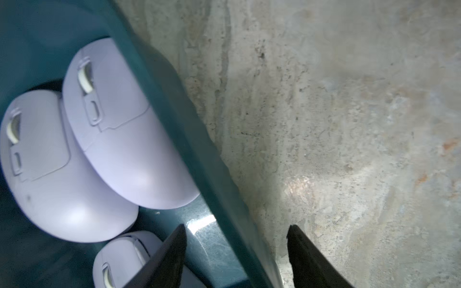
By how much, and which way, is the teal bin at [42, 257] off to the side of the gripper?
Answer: left: 13.1 cm
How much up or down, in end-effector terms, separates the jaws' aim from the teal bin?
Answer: down: 2.7 cm
